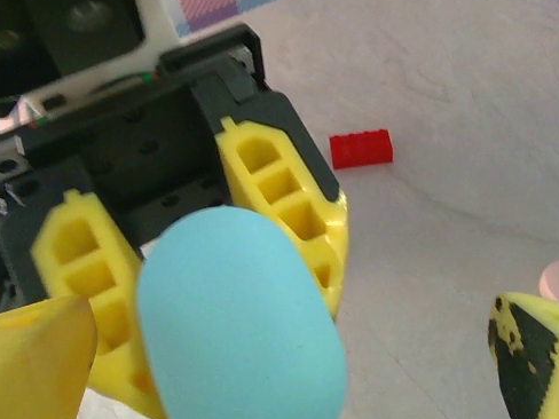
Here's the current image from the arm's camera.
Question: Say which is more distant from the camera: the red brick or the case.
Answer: the red brick

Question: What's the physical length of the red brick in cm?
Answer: 6.5 cm

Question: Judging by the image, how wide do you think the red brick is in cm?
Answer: 3.8 cm

